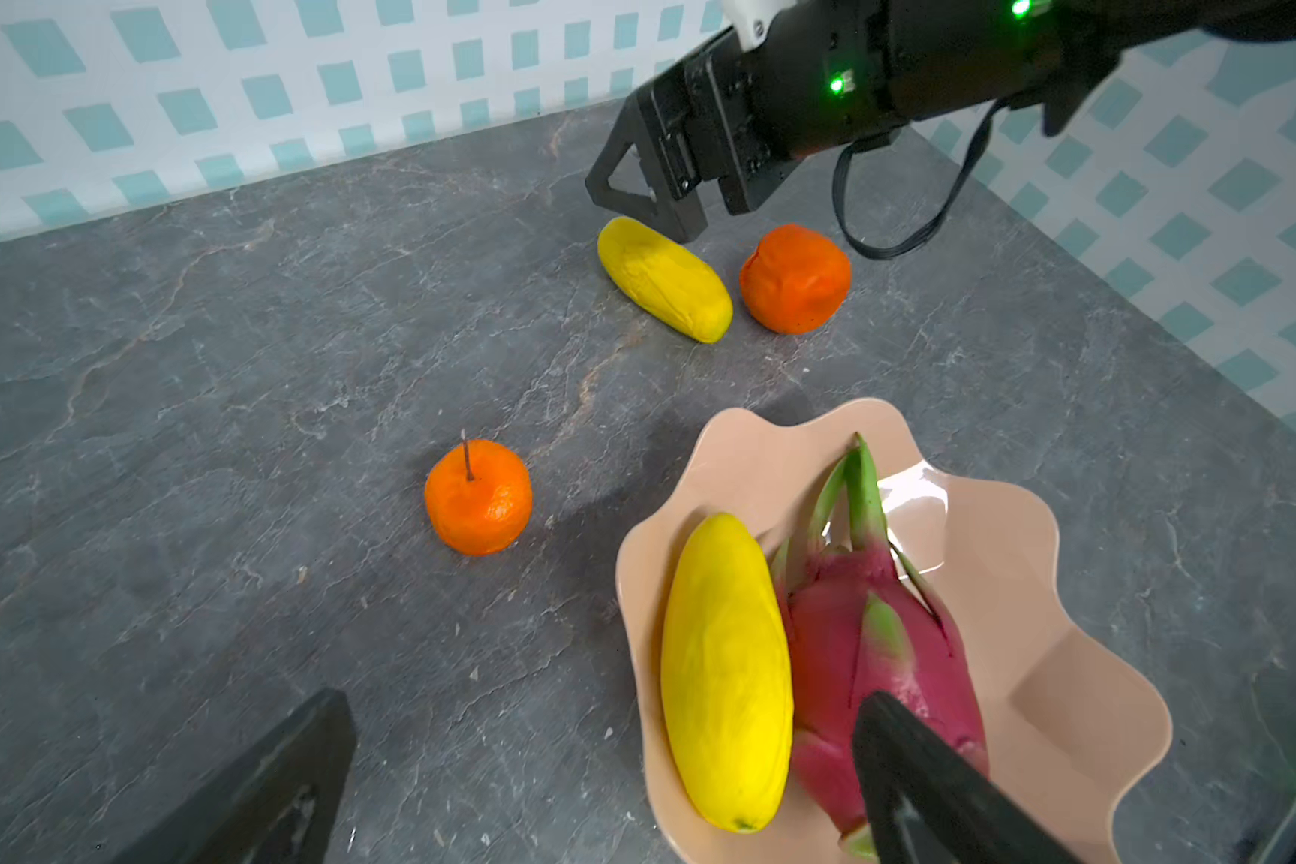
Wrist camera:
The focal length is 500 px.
Tell me the width of the small orange at [478, 486] in the real world.
A) 1.0 centimeters
B) 5.9 centimeters
C) 1.8 centimeters
D) 3.2 centimeters
Answer: B
Quick one: depth of the shallow glossy peach-pink scalloped bowl?
A) 42.7 centimeters
B) 24.0 centimeters
Answer: B
Length of the straight line joining the shallow glossy peach-pink scalloped bowl at [1078, 721] and the yellow oblong plastic mango at [673, 286]?
A) 31.6 centimeters
B) 138.4 centimeters
C) 66.2 centimeters
D) 289.5 centimeters
Answer: A
